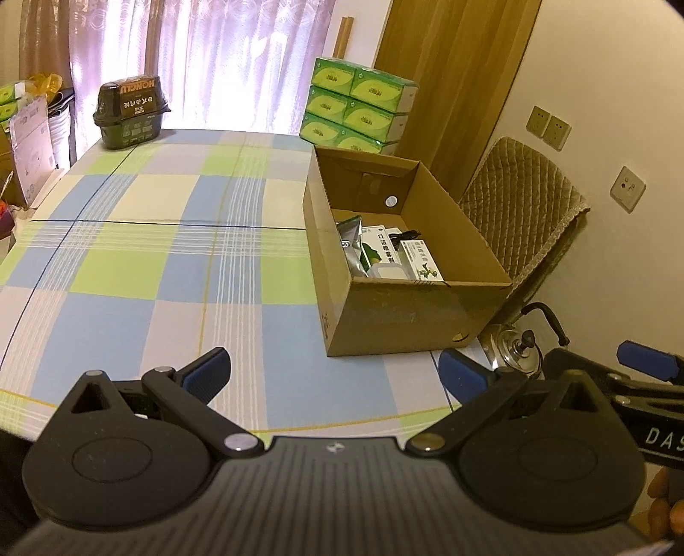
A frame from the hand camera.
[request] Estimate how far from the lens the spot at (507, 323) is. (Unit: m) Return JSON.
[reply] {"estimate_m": 0.934}
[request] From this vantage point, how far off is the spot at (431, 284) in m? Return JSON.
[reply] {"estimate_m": 0.313}
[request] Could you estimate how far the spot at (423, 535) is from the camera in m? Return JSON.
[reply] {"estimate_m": 0.036}
